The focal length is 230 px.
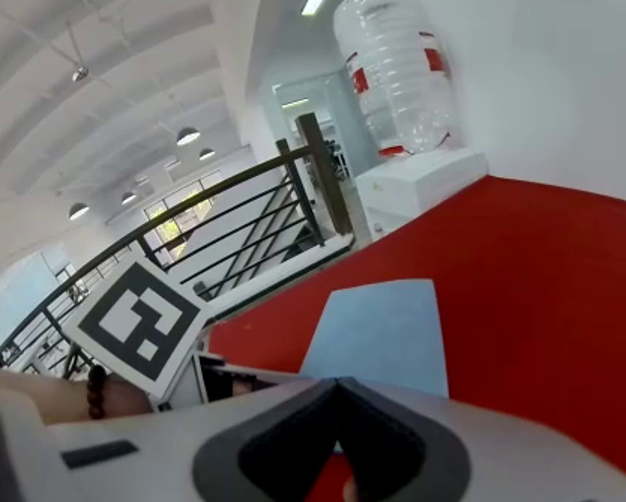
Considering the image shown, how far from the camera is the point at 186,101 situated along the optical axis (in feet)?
14.527

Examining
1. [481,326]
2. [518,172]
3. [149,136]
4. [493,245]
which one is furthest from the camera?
[149,136]

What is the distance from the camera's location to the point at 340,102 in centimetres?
413.5

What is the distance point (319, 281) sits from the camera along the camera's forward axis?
403mm

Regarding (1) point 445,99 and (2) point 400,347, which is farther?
(1) point 445,99

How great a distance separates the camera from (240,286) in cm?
230.6

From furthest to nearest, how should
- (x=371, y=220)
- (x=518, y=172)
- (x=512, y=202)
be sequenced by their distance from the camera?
(x=371, y=220) > (x=518, y=172) > (x=512, y=202)

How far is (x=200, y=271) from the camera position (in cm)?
248.6

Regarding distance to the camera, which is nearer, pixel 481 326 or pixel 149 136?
pixel 481 326

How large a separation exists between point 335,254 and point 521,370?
203.8 centimetres

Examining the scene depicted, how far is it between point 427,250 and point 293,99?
16.138 feet

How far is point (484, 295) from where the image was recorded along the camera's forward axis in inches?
8.78

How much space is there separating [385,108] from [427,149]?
154mm

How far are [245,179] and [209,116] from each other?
437.0 centimetres

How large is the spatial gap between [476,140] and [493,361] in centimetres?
61.6

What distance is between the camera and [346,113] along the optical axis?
4220 mm

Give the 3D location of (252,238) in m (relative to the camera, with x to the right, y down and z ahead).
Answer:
(-0.775, -0.168, 2.898)

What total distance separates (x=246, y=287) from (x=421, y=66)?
2.192 metres

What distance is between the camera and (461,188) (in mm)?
504

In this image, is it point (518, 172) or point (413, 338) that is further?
point (518, 172)

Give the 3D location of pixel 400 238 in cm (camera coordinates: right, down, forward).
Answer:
(17.1, -2.7, 42.6)

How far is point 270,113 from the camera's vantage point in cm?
370.0

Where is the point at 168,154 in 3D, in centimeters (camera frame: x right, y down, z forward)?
(-352.8, -238.5, 492.5)
